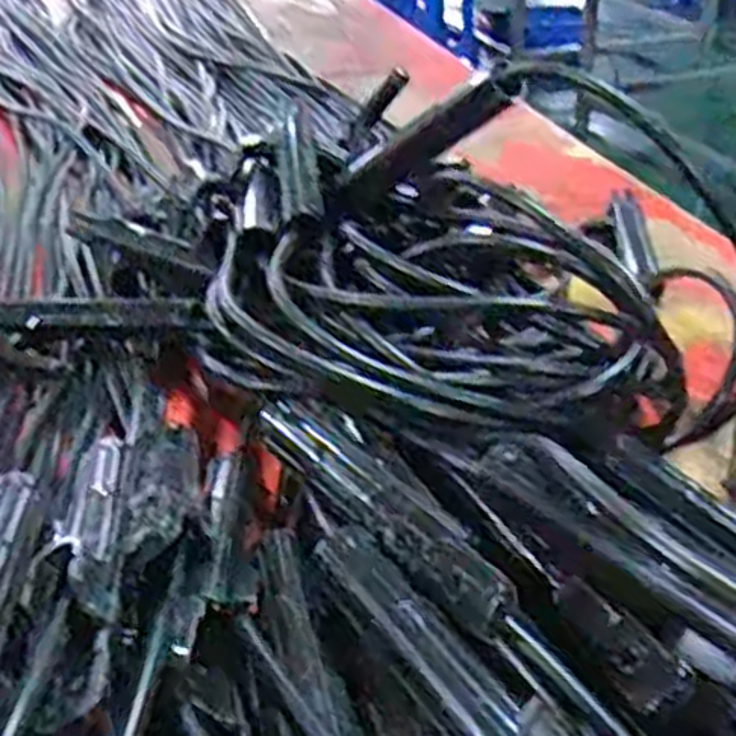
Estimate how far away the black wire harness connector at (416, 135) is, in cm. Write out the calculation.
Endpoints: (334, 208), (516, 80)
Actual span ≈ 14.4 cm
Span in pixels = √((516 − 334)² + (208 − 80)²) = 223 px
Focal length ≈ 1000 px
Depth = focal length × actual span / span in pixels = 1000 × 14.4 / 223 = 64.6 cm
